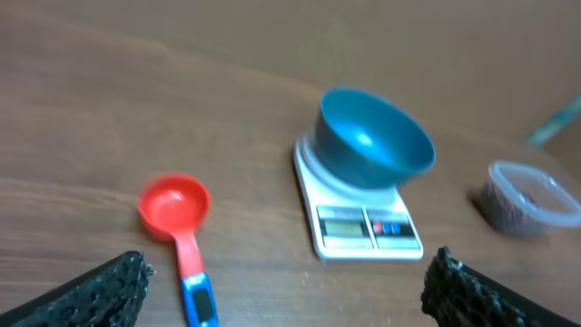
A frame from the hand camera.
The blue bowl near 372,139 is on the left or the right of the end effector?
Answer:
right
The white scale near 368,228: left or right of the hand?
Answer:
right
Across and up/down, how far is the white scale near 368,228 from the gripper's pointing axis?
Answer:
0.095 m to the right and 0.162 m down
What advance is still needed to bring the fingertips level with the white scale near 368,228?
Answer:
about 0.225 m
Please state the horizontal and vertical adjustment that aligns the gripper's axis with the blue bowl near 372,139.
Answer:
0.129 m to the right and 0.100 m down
